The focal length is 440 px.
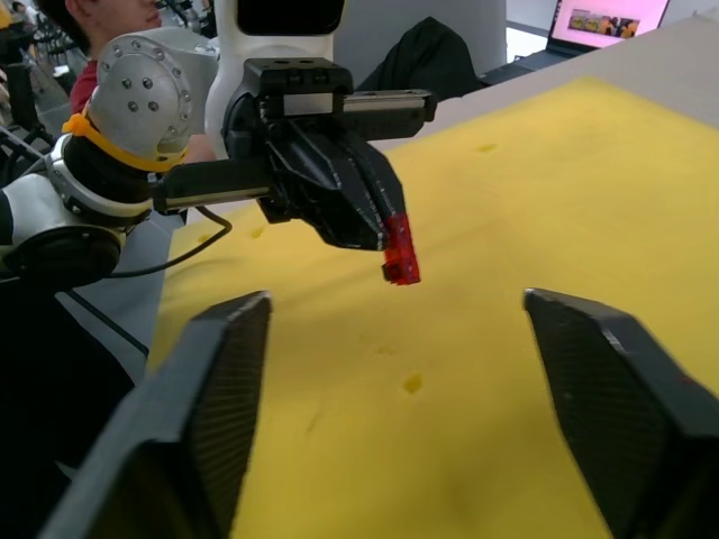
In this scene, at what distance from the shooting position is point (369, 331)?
0.29 m

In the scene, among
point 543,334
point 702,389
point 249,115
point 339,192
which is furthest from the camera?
point 249,115

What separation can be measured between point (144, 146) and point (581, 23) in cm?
128.0

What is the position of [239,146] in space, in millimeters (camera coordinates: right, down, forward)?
(-46, -47, 171)

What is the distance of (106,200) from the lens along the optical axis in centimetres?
27.5

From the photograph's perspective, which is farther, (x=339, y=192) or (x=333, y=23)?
(x=333, y=23)

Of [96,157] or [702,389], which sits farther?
[96,157]

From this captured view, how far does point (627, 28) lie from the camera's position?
3.425 ft

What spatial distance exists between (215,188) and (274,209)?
2.5cm

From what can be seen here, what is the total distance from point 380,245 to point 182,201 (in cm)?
8.3

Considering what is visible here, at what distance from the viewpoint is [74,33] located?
2.865 feet

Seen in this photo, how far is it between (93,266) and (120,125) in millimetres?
103

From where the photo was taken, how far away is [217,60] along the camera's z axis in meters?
0.22

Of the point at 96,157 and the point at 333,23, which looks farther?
the point at 96,157

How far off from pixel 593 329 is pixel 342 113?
125mm

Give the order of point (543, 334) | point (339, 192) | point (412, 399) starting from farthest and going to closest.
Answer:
point (412, 399), point (339, 192), point (543, 334)

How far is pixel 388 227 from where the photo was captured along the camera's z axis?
0.388 feet

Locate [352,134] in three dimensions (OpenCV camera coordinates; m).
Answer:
(-0.002, -0.047, 0.156)

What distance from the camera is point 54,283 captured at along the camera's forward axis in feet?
0.94

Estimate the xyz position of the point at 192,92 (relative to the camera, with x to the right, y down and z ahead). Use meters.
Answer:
(-0.086, -0.091, 0.230)

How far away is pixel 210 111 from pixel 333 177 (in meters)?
0.09

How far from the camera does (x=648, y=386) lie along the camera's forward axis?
0.06m

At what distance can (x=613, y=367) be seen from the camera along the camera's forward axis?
0.229 ft
